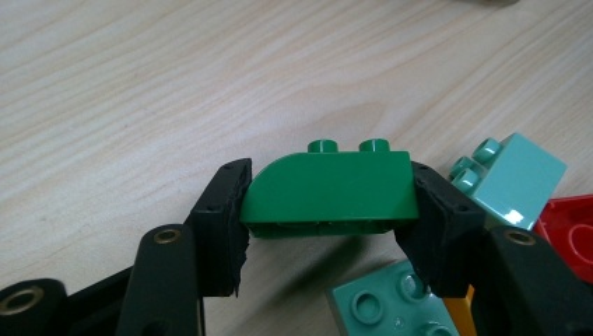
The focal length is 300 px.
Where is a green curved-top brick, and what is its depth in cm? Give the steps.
Position in the image: (326, 192)
Opposite edges: (248, 191), (413, 184)
Apparent size = sqrt((413 - 248)**2 + (191 - 184)**2) = 165 px
True size ~ 4.4 cm
Distance from the camera = focal length * true size / apparent size = 300 * 4.4 / 165 = 8.0 cm
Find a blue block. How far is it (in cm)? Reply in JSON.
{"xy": [509, 175], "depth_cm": 9.6}
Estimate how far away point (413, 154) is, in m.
0.13
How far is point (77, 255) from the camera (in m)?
0.11
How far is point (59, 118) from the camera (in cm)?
13.3
